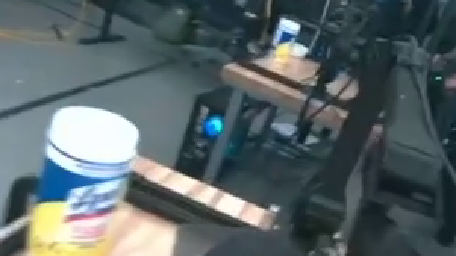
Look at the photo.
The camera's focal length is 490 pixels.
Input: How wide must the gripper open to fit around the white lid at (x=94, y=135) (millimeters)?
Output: 106 millimeters wide.
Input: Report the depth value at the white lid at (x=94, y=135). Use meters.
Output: Maybe 0.606 meters.
